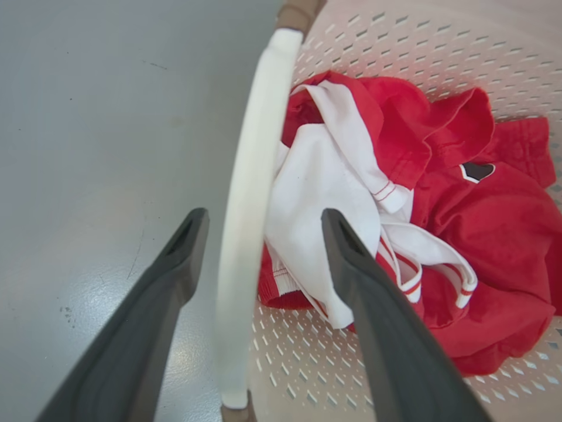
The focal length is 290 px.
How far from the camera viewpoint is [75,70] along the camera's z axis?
0.20 m

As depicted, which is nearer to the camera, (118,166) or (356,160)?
(356,160)

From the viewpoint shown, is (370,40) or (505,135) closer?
(370,40)

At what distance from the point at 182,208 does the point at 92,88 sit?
0.379 ft

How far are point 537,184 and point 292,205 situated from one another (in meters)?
0.18

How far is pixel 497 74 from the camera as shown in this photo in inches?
6.98

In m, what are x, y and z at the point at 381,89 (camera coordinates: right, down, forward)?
(0.060, -0.072, 0.173)

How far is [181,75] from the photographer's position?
21.9cm

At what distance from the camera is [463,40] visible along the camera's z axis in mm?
152

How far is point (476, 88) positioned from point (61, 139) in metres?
0.29

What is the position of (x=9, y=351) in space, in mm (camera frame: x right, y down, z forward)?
(-217, 114, 205)

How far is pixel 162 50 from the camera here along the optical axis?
0.697ft

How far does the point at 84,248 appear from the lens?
0.714 feet

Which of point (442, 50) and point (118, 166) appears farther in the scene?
point (118, 166)

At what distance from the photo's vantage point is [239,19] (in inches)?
8.84

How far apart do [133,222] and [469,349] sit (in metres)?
0.25

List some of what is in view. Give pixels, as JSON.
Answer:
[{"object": "white handle bar", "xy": [256, 176]}]

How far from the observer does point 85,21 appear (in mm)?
195
